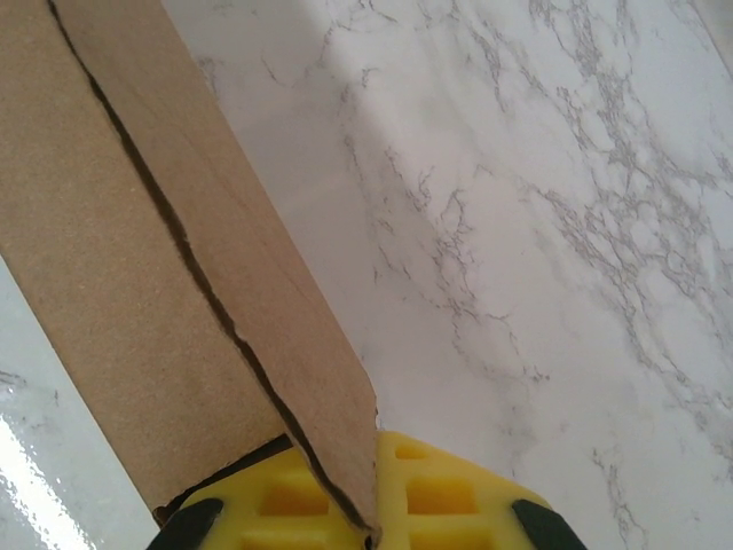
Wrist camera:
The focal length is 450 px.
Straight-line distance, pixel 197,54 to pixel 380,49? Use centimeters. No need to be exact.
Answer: 12 centimeters
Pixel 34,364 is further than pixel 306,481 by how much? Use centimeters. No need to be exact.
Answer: 15 centimeters
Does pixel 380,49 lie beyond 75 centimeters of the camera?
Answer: no
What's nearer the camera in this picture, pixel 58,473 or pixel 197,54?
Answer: pixel 58,473
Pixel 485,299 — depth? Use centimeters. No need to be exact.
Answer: 31 centimeters
